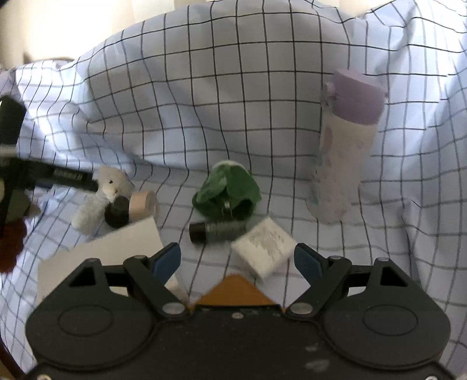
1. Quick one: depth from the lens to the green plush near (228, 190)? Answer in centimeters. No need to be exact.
24 centimeters
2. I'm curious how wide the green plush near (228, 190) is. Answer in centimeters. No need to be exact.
7 centimeters
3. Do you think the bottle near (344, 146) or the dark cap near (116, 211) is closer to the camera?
the bottle
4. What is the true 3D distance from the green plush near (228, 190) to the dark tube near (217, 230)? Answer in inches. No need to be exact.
2 inches
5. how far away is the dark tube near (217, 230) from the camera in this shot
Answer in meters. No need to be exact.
0.25 meters
